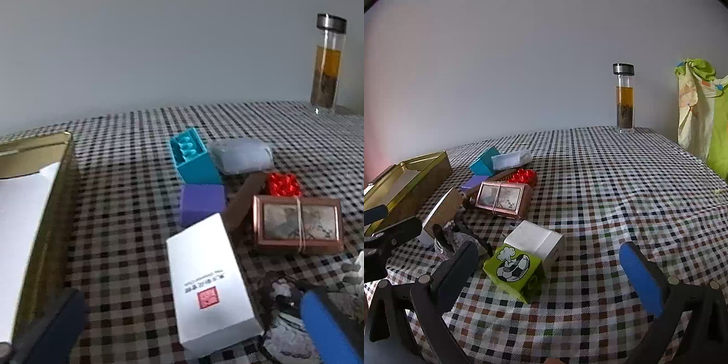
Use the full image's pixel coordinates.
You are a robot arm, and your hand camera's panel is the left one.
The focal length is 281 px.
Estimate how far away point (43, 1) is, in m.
0.315
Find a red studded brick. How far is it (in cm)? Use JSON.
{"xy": [283, 185], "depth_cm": 24.9}
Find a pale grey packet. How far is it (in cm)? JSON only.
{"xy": [241, 155], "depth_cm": 25.6}
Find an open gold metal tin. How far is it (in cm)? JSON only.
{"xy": [44, 239], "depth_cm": 15.2}
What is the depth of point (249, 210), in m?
0.211
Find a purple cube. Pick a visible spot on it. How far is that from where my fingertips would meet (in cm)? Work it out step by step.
Where the fingertips would meet: at (192, 286), depth ≈ 13.1 cm
Purple cube: at (202, 202), depth ≈ 22.6 cm
Forward = object depth - fingertip depth = 22.6 - 13.1 = 9.5 cm
Right of the fingertips ≈ 0.7 cm
Down from the fingertips ≈ -4.4 cm
Straight-line distance = √(forward² + right² + down²) = √(9.5² + 0.7² + (-4.4)²) = 10.5 cm
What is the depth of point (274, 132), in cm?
40.8
